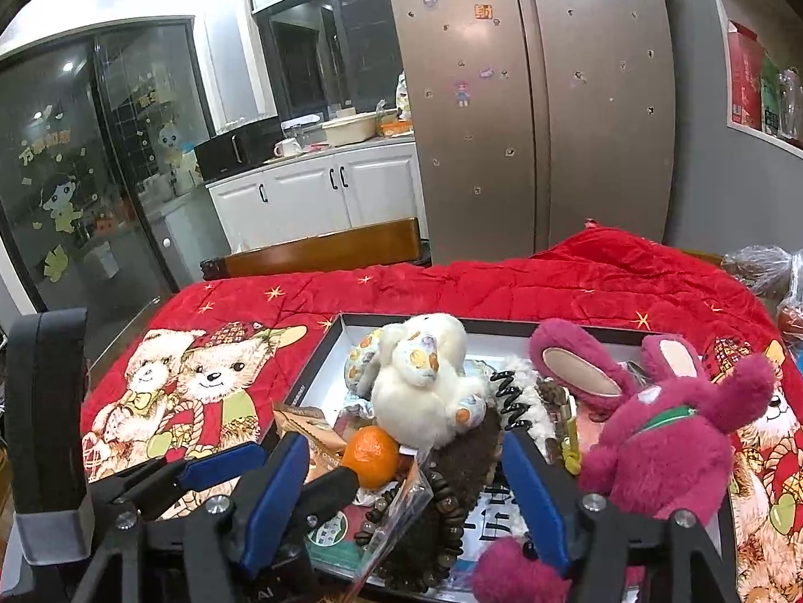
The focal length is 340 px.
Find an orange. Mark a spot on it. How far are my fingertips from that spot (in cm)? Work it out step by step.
Where the fingertips would meet: at (409, 438), depth ≈ 12.9 cm
Orange: at (371, 452), depth ≈ 18.8 cm
Forward = object depth − fingertip depth = 18.8 − 12.9 = 5.9 cm
Right of the fingertips ≈ -2.1 cm
Down from the fingertips ≈ 2.5 cm
Distance = √(forward² + right² + down²) = √(5.9² + (-2.1)² + 2.5²) = 6.7 cm
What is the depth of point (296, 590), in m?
0.082
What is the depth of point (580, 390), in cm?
22.7
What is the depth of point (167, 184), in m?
1.501
